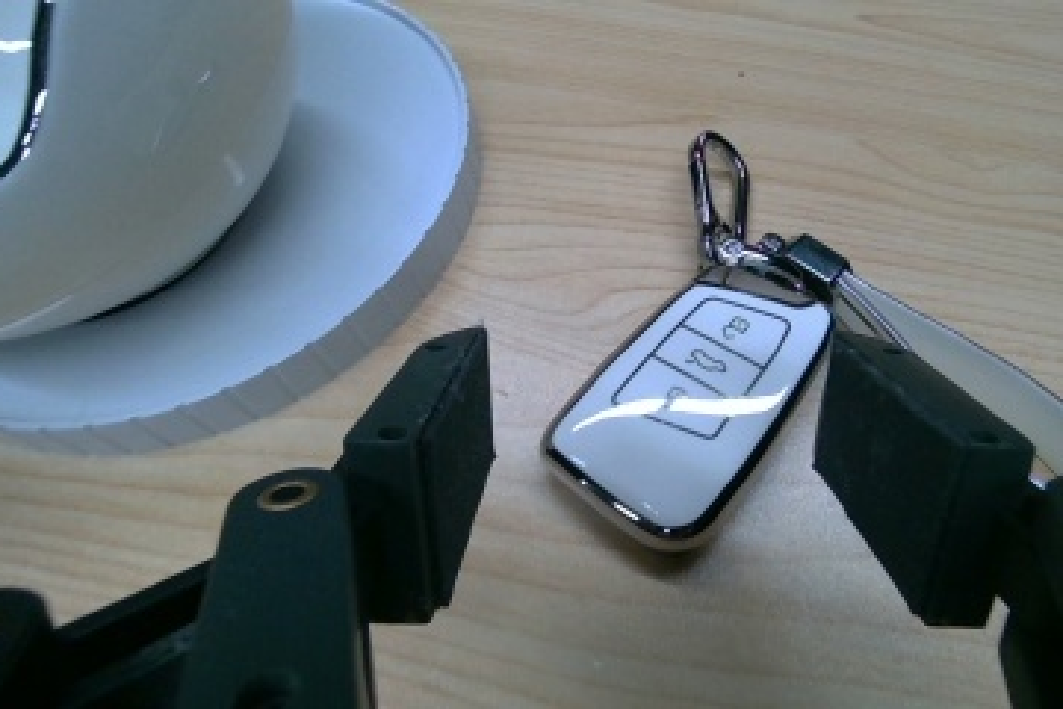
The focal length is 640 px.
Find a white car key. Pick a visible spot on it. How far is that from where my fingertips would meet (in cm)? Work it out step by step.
Where the fingertips would meet: pixel (655, 391), depth ≈ 11.2 cm
White car key: pixel (662, 429), depth ≈ 13.1 cm
Forward = object depth - fingertip depth = 13.1 - 11.2 = 1.9 cm
Right of the fingertips ≈ 0.3 cm
Down from the fingertips ≈ 0.9 cm
Total distance = sqrt(forward^2 + right^2 + down^2) = sqrt(1.9^2 + 0.3^2 + 0.9^2) = 2.1 cm
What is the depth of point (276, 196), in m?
0.173
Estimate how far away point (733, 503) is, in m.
0.129
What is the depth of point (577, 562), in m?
0.135
